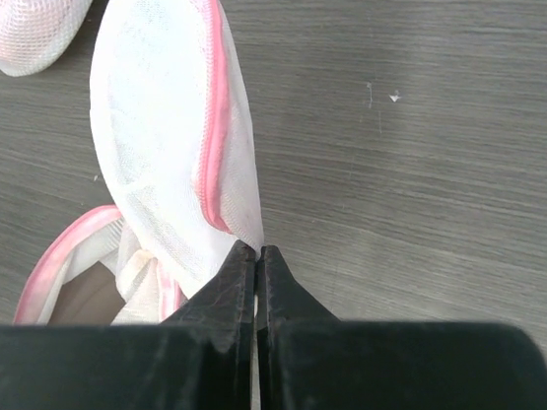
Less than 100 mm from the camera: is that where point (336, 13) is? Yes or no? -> No
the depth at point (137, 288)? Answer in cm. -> 28.4 cm
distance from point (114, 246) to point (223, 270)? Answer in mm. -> 197 mm
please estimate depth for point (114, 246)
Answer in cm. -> 28.6 cm
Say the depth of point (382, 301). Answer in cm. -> 28.9 cm
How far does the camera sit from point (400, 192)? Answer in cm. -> 28.6 cm
